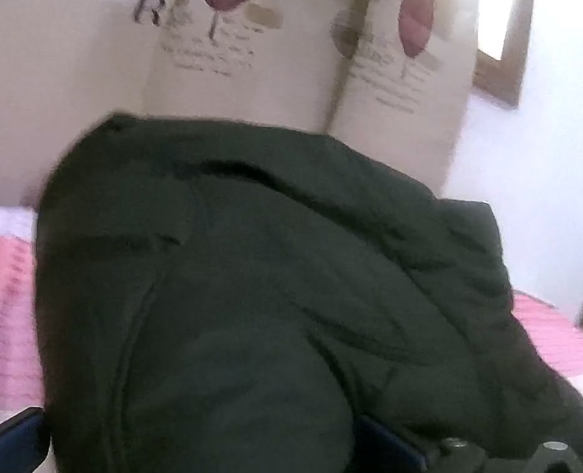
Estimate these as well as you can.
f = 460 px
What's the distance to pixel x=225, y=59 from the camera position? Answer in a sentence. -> Its depth is about 54.2 cm.
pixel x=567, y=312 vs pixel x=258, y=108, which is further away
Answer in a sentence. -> Pixel x=567, y=312, it's more distant.
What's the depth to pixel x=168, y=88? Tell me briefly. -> Looks like 53.0 cm.
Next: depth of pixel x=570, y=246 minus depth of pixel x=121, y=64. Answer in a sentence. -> It's 40.9 cm farther away.
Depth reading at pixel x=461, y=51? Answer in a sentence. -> I'd estimate 67.0 cm.
